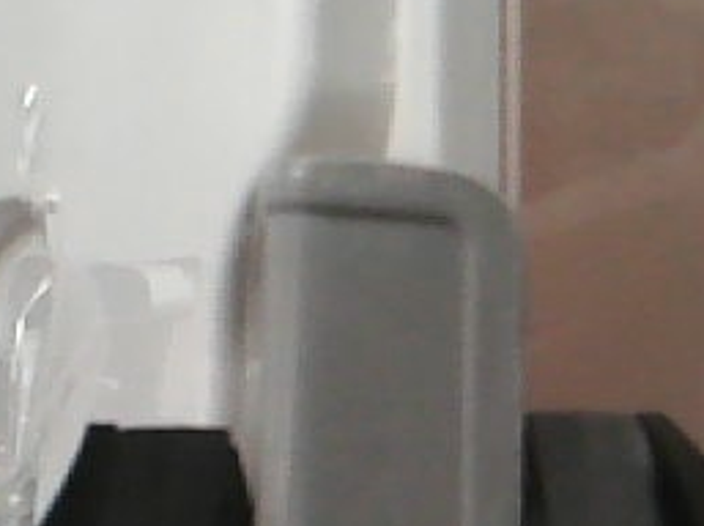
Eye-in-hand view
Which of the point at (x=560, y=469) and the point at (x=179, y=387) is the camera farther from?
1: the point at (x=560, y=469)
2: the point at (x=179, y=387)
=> 2
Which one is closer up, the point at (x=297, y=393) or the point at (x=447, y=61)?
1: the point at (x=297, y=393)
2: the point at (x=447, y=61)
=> 1
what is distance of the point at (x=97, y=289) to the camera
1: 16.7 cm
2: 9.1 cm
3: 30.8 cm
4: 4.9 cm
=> 1
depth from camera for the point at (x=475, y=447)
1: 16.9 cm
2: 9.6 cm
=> 2
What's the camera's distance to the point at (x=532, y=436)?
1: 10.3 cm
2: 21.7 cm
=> 1
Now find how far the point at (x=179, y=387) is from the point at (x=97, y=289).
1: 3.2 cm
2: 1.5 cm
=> 1
